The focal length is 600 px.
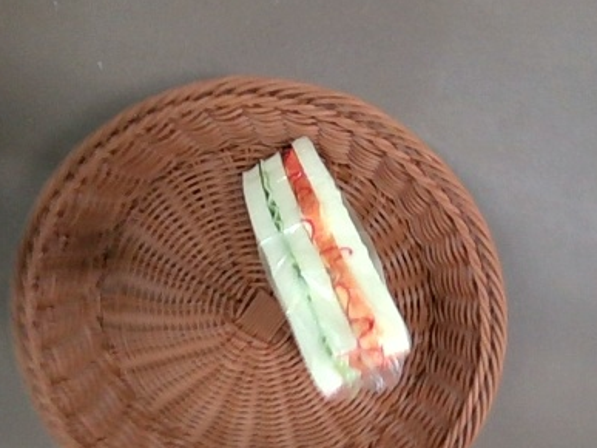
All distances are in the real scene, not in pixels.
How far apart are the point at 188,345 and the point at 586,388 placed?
27.5 cm

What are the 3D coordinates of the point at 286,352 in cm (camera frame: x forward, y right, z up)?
(38.7, -0.8, -8.4)

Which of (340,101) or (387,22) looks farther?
(387,22)

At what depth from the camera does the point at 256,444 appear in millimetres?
402

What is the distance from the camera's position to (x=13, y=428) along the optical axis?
42.3cm

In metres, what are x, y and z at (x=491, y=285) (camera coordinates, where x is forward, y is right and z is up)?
(0.335, 0.110, -0.035)

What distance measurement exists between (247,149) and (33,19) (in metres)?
0.150

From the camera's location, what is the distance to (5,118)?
1.280 ft

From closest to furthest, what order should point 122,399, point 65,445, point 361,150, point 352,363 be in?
1. point 352,363
2. point 361,150
3. point 65,445
4. point 122,399

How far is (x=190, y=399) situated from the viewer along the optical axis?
1.306ft

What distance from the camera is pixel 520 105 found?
14.68 inches

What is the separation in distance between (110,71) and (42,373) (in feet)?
0.616

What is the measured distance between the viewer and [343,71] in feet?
1.232

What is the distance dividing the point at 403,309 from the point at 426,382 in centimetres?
5.2

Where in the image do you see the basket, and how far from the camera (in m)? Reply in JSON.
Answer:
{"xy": [131, 354], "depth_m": 0.397}

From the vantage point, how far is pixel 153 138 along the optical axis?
1.142 ft

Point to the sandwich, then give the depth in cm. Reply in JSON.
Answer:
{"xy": [324, 268], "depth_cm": 30.8}

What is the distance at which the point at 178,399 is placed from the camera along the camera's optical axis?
1.309 ft

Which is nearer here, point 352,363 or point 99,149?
point 352,363
